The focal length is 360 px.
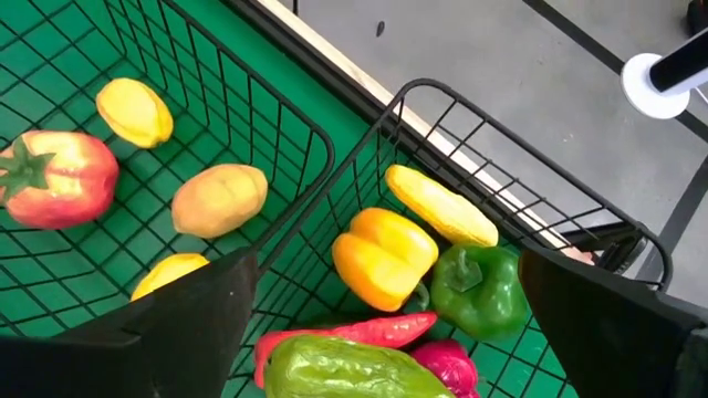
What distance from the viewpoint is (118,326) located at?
0.061m

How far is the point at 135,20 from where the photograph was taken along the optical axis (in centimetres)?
37.3

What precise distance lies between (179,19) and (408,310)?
0.373 m

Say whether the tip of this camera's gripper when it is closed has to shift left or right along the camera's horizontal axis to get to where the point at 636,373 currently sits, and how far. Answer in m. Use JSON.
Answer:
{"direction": "right", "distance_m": 0.043}

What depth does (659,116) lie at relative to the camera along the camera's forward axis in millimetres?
1463

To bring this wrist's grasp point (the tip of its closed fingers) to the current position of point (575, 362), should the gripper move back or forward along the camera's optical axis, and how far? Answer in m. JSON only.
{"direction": "back", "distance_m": 0.026}

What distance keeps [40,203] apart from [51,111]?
0.124 m

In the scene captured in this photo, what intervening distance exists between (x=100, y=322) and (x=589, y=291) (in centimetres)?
9.8

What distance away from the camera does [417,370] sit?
243mm

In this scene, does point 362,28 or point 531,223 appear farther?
point 362,28

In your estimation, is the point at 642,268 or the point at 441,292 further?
the point at 642,268

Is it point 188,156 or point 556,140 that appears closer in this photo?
point 188,156

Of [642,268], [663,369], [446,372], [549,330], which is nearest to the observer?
[663,369]

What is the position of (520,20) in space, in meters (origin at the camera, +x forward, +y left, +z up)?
(1.500, -0.687, 0.758)

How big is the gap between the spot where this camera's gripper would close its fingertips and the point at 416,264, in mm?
173

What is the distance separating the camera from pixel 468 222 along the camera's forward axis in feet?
1.041

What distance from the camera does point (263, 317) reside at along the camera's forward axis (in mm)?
316

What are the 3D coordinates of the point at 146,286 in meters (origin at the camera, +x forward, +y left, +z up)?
(0.271, 0.160, -0.066)

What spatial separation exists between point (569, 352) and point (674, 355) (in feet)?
0.089

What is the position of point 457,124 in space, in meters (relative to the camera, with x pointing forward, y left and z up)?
(1.347, -0.376, 0.285)

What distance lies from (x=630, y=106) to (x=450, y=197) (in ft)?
5.273

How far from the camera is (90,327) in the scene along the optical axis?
0.200 ft

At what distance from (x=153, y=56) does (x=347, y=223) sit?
238 mm

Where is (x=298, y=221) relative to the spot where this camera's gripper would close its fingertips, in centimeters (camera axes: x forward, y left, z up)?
(11.0, 4.6, 0.6)

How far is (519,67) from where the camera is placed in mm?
1445

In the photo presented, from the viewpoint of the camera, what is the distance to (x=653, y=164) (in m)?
1.423

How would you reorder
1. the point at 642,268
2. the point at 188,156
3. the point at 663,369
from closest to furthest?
the point at 663,369
the point at 188,156
the point at 642,268
